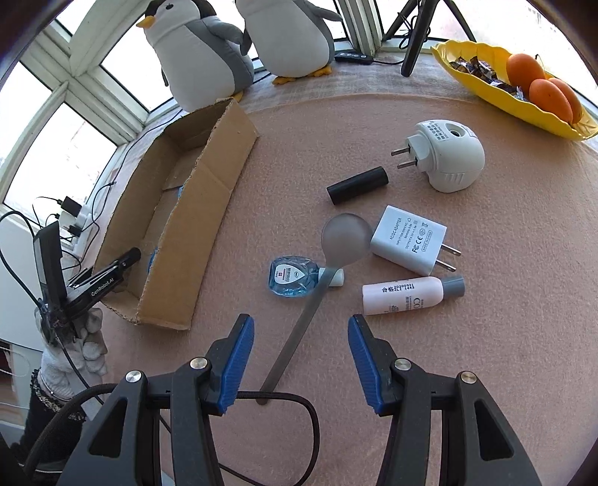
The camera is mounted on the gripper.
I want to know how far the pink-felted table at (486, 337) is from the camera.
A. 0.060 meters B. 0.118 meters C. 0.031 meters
B. 0.118 meters
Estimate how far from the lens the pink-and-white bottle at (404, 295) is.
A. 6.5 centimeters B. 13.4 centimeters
B. 13.4 centimeters
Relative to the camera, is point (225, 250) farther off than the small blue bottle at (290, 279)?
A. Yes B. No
A. Yes
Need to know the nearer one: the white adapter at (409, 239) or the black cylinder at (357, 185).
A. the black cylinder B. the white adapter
B. the white adapter
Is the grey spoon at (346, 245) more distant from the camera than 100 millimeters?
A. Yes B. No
A. Yes
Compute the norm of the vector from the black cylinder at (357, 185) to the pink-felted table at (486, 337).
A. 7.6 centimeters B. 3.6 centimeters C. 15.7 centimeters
C. 15.7 centimeters
